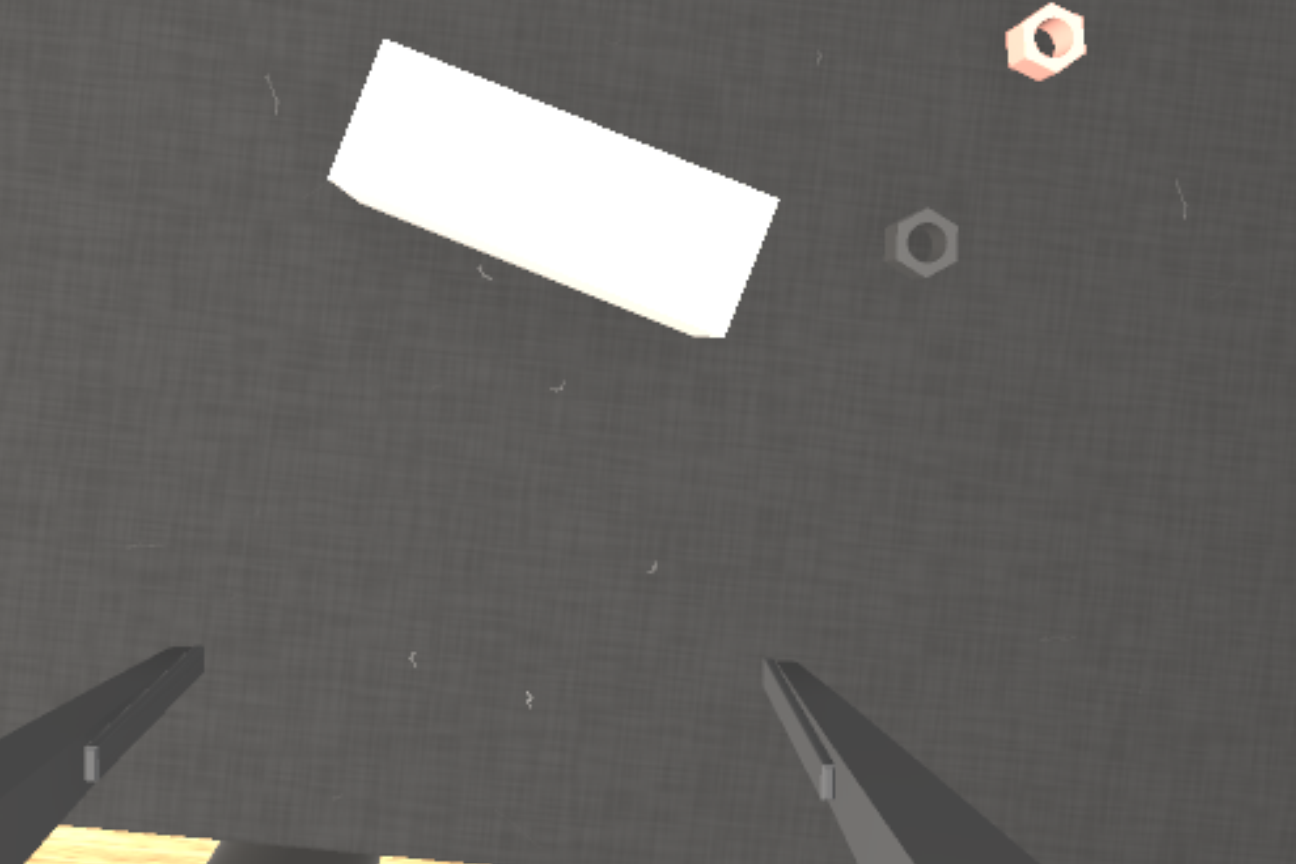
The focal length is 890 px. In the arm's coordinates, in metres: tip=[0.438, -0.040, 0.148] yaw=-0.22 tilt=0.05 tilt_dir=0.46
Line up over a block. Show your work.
Block: at (551, 192)
Going straight down, the gripper lands at: (505, 495)
Error right in the image: about 0.012 m
Error up in the image: about 0.092 m
Image right, in the arm's axes = (cos(yaw), sin(yaw)) = (cos(-0.22), sin(-0.22)) = (0.976, -0.218)
Image up, in the arm's axes = (-sin(yaw), cos(yaw)) = (0.218, 0.976)
Move = error right * image right + error up * image up = 0.012 * (0.976, -0.218) + 0.092 * (0.218, 0.976) = (0.032, 0.087) m
Target = tip + move = (0.438, -0.040) + (0.032, 0.087) = (0.470, 0.047) m
Distance to move = sqrt(0.032^2 + 0.087^2) = 0.093 m
Already lined up (within 0.02 m)? 0.093 >= 0.02, so no
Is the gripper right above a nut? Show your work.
Nut: at (941, 244)
Going straight down, the gripper lands at: (505, 495)
Error right in the image: about 0.139 m
Error up in the image: about 0.083 m
Image right, in the arm's axes = (cos(yaw), sin(yaw)) = (cos(-0.22), sin(-0.22)) = (0.976, -0.218)
Image up, in the arm's axes = (-sin(yaw), cos(yaw)) = (0.218, 0.976)
Move = error right * image right + error up * image up = 0.139 * (0.976, -0.218) + 0.083 * (0.218, 0.976) = (0.154, 0.051) m
Target = tip + move = (0.438, -0.040) + (0.154, 0.051) = (0.592, 0.011) m
Distance to move = sqrt(0.154^2 + 0.051^2) = 0.162 m
Lined up (within 0.02 m)? 0.162 >= 0.02, so no
